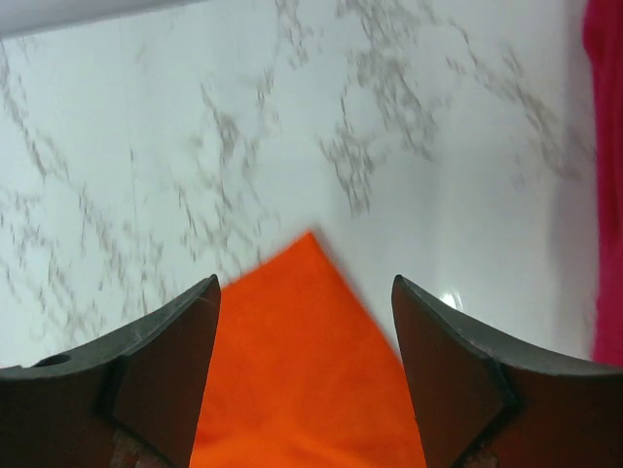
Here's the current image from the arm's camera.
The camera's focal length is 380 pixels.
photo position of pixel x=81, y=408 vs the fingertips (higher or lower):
lower
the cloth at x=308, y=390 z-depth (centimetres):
23.2
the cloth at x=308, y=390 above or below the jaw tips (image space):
below
